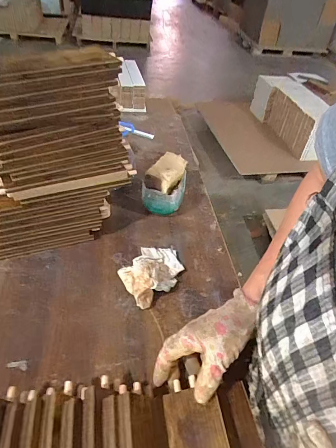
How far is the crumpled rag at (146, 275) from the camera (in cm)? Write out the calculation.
Edges: (127, 291), (176, 250)
Real size ≈ 10.4 cm
Size in the image = √((176 - 127)² + (291 - 250)²) = 64 px
Focal length ≈ 320 px
Distance = focal length · real size / size in the image = 320 · 10.4 / 64 = 52.0 cm
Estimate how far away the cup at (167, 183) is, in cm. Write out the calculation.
Edges: (166, 152), (166, 215)
Real size ≈ 13.1 cm
Size in the image = 215 - 152 = 63 px
Distance = focal length · real size / size in the image = 320 · 13.1 / 63 = 66.5 cm
